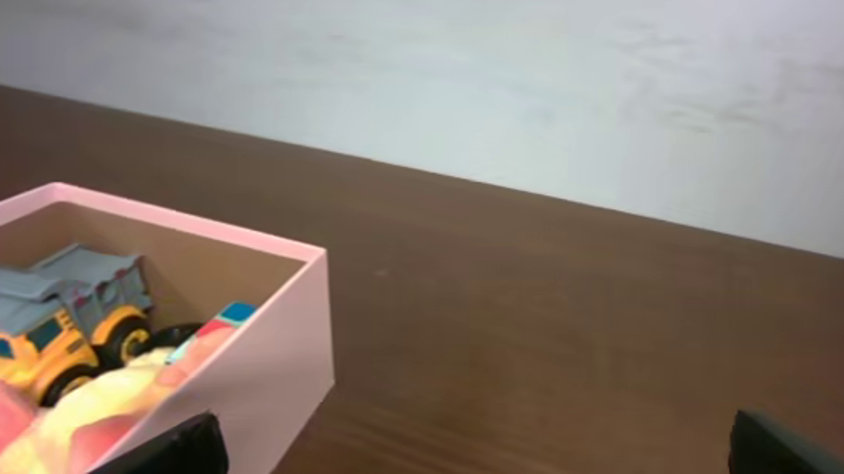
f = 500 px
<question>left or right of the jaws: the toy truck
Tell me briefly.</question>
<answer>The answer is left.</answer>
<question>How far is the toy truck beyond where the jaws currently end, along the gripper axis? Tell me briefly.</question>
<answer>Approx. 15.6 cm.</answer>
